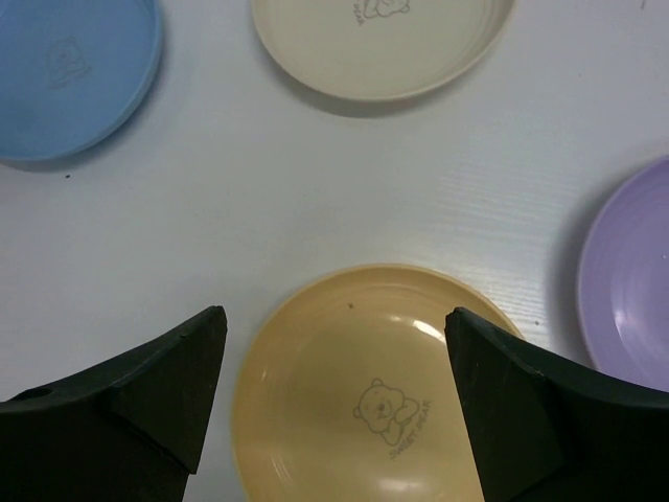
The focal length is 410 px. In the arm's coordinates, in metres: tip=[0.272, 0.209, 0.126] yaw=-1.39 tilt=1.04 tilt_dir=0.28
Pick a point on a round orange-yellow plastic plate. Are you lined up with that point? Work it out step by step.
Round orange-yellow plastic plate: pixel (347, 412)
Where the gripper would land if it went straight down: (368, 322)
Offset right in the image ≈ -0.015 m
Offset up in the image ≈ -0.059 m
Image right, in the arm's axes = (cos(yaw), sin(yaw)) = (cos(-1.39), sin(-1.39)) = (0.180, -0.984)
Image up, in the arm's axes = (-sin(yaw), cos(yaw)) = (0.984, 0.180)
Move = offset right · image right + offset up · image up = -0.015 · (0.180, -0.984) + (-0.059) · (0.984, 0.180) = (-0.061, 0.004) m
Goal = tip + move = (0.272, 0.209) + (-0.061, 0.004) = (0.211, 0.213) m
Length of the move = √((-0.061)² + 0.004²) = 0.061 m
Lined up (within 0.02 m)? 0.061 ≥ 0.02, so no
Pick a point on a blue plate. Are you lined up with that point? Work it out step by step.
Blue plate: pixel (79, 60)
Where the gripper would land if it went straight down: (368, 322)
Offset right in the image ≈ -0.243 m
Offset up in the image ≈ 0.223 m
Image right, in the arm's axes = (cos(yaw), sin(yaw)) = (cos(-1.39), sin(-1.39)) = (0.180, -0.984)
Image up, in the arm's axes = (-sin(yaw), cos(yaw)) = (0.984, 0.180)
Move = offset right · image right + offset up · image up = -0.243 · (0.180, -0.984) + 0.223 · (0.984, 0.180) = (0.176, 0.279) m
Goal = tip + move = (0.272, 0.209) + (0.176, 0.279) = (0.448, 0.488) m
Length of the move = √(0.176² + 0.279²) = 0.330 m
Lined up (within 0.02 m)? 0.330 ≥ 0.02, so no
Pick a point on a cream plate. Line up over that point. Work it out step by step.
Cream plate: pixel (353, 49)
Where the gripper would land if it went straight down: (368, 322)
Offset right in the image ≈ -0.008 m
Offset up in the image ≈ 0.207 m
Image right, in the arm's axes = (cos(yaw), sin(yaw)) = (cos(-1.39), sin(-1.39)) = (0.180, -0.984)
Image up, in the arm's axes = (-sin(yaw), cos(yaw)) = (0.984, 0.180)
Move = offset right · image right + offset up · image up = -0.008 · (0.180, -0.984) + 0.207 · (0.984, 0.180) = (0.202, 0.045) m
Goal = tip + move = (0.272, 0.209) + (0.202, 0.045) = (0.474, 0.254) m
Length of the move = √(0.202² + 0.045²) = 0.207 m
Lined up before the move (within 0.02 m)? 0.207 ≥ 0.02, so no
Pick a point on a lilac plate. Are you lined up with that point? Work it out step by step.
Lilac plate: pixel (623, 274)
Where the gripper would land if it went straight down: (368, 322)
Offset right in the image ≈ 0.165 m
Offset up in the image ≈ 0.029 m
Image right, in the arm's axes = (cos(yaw), sin(yaw)) = (cos(-1.39), sin(-1.39)) = (0.180, -0.984)
Image up, in the arm's axes = (-sin(yaw), cos(yaw)) = (0.984, 0.180)
Move = offset right · image right + offset up · image up = 0.165 · (0.180, -0.984) + 0.029 · (0.984, 0.180) = (0.058, -0.157) m
Goal = tip + move = (0.272, 0.209) + (0.058, -0.157) = (0.330, 0.052) m
Length of the move = √(0.058² + (-0.157)²) = 0.167 m
Lined up (within 0.02 m)? 0.167 ≥ 0.02, so no
